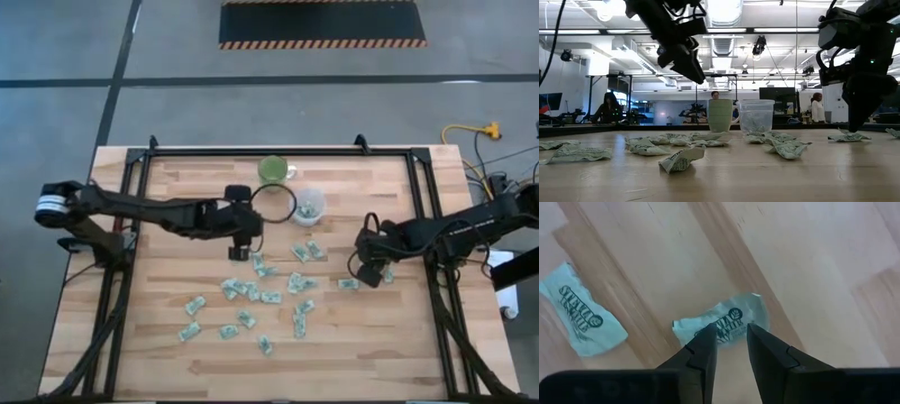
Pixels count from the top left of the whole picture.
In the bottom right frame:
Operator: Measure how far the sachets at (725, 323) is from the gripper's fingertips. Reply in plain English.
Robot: About 0.009 meters from the sachets at (725, 323).
